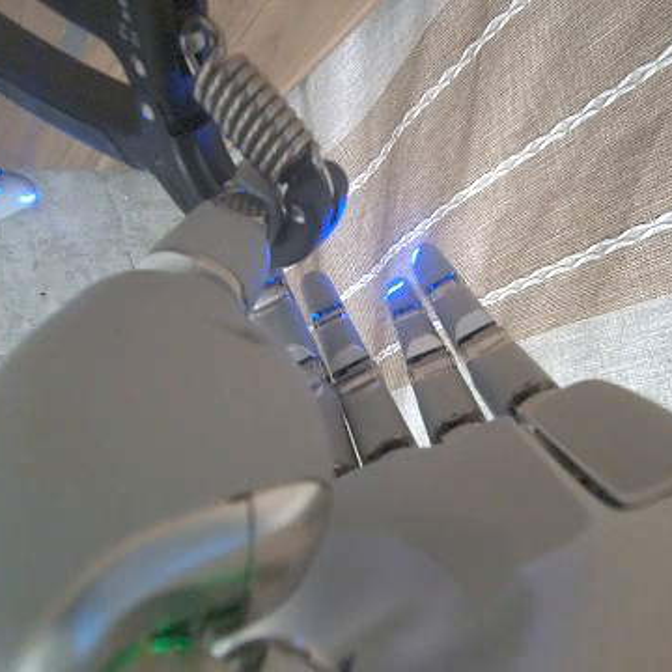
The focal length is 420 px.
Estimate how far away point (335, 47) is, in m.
0.496
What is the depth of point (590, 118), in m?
0.356
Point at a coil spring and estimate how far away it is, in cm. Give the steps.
Location: (238, 96)
Endpoints: (218, 125), (268, 83)
Span in pixels = sqrt((268 - 218)^2 + (125 - 83)^2) = 65 px
Actual span: about 1.5 cm
Depth = focal length * actual span / span in pixels = 420 * 1.5 / 65 = 9.7 cm
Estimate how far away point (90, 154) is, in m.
0.574
